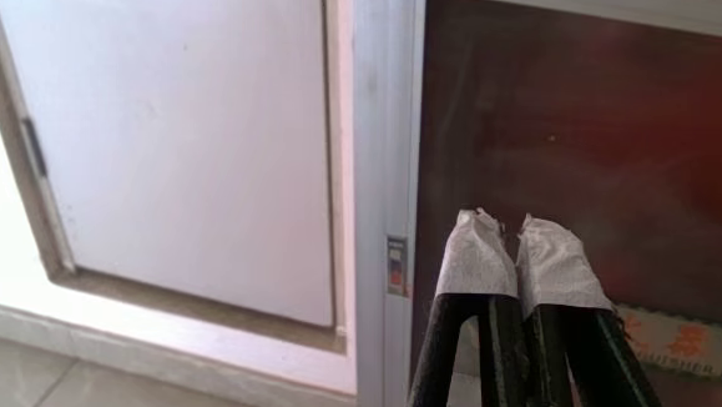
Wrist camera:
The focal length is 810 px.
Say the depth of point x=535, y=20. 71 cm.
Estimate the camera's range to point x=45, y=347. 159 cm.
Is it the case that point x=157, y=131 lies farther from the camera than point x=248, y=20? Yes.
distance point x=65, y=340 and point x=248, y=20 80 cm.
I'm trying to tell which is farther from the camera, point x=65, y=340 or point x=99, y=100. Point x=65, y=340.
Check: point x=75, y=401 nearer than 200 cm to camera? Yes.
